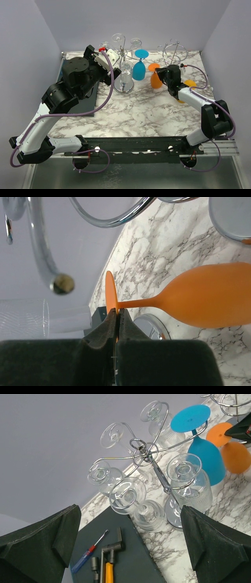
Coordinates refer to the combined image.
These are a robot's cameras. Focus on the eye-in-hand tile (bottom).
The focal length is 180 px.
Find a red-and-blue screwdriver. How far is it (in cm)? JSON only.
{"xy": [88, 552], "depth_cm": 63.9}
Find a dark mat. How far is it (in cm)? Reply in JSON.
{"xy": [137, 558], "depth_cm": 56.5}
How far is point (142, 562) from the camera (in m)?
0.551
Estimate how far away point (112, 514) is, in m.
0.688
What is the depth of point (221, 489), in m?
0.589
